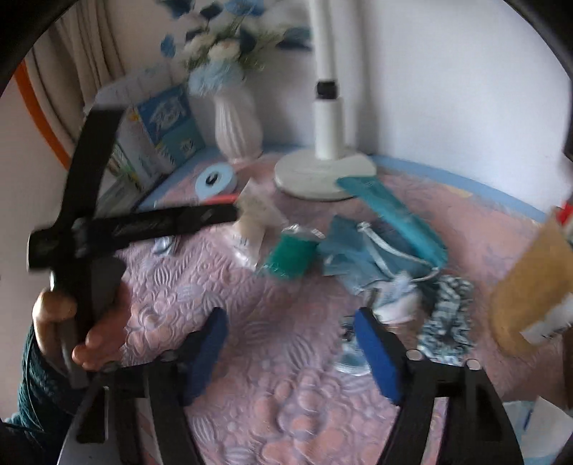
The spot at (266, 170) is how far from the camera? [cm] 35.4
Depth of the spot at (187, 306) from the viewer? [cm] 22.4
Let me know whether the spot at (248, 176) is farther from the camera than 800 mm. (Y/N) N
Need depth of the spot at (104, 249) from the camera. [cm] 9.4
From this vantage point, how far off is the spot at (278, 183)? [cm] 31.0
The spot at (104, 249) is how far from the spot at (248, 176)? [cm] 28.9
